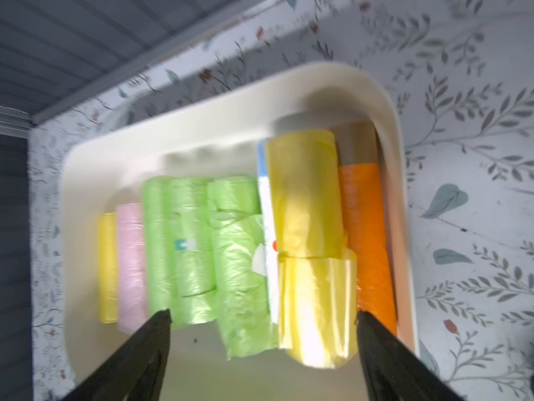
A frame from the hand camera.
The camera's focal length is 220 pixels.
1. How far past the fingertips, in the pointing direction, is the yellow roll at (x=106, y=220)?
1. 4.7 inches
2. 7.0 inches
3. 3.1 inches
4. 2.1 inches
2
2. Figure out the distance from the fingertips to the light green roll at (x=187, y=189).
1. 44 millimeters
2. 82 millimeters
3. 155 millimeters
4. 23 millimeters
3
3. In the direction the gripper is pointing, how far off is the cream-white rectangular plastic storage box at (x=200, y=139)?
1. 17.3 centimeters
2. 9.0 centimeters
1
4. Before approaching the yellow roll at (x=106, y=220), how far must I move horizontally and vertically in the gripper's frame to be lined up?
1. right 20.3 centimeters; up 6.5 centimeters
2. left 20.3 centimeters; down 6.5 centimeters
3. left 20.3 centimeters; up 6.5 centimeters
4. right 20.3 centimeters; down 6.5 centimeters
2
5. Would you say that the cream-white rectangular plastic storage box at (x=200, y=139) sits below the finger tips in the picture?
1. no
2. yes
1
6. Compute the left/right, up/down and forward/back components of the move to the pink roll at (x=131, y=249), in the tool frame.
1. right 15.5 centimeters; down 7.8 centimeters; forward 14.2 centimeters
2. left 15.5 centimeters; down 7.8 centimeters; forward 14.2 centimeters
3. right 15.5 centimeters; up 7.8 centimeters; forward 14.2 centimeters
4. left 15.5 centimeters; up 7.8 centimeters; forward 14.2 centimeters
2
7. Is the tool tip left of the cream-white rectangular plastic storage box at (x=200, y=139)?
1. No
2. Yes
1
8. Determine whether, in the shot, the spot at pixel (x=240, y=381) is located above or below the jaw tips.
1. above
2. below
2
